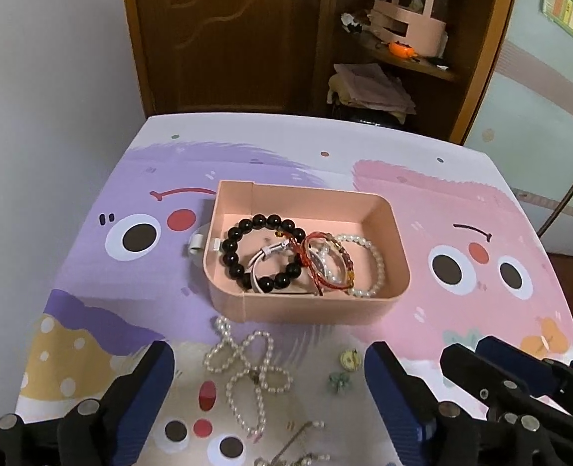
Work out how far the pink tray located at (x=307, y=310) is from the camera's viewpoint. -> The distance from the camera to the pink tray located at (x=307, y=310) is 24.1 centimeters.
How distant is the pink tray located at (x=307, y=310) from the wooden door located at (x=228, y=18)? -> The 3D distance between the wooden door located at (x=228, y=18) and the pink tray located at (x=307, y=310) comes to 136.2 centimeters.
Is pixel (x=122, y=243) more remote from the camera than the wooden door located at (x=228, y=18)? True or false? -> False
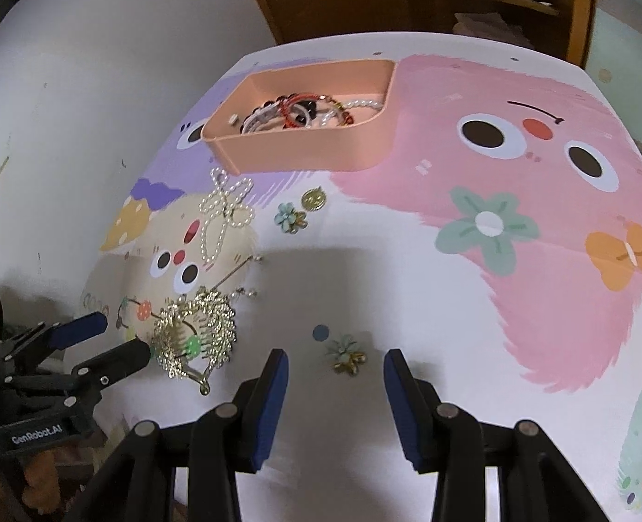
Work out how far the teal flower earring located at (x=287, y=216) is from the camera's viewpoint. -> The distance from the camera to the teal flower earring located at (x=287, y=216) is 21.8 centimeters.
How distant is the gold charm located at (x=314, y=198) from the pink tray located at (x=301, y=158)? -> The 3D distance between the pink tray located at (x=301, y=158) and the gold charm located at (x=314, y=198) comes to 3.8 centimeters.
